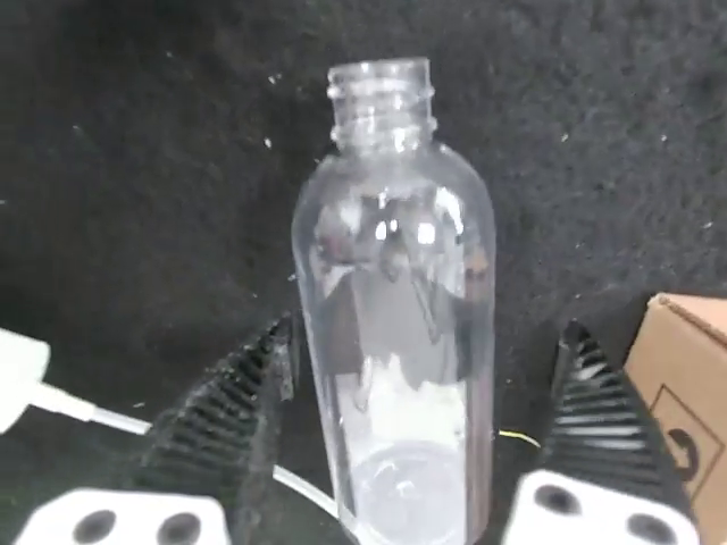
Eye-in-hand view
* **the uncapped bottle at pixel (392, 308) depth:** 12.5 centimeters
* **pixel (686, 451) depth from viewpoint:** 12.5 centimeters
* **camera-to-pixel (544, 308) distance:** 14.5 centimeters
* **range to pixel (222, 43):** 11.3 centimeters
* **dist pixel (544, 308) to the uncapped bottle at pixel (392, 308):** 4.9 centimeters
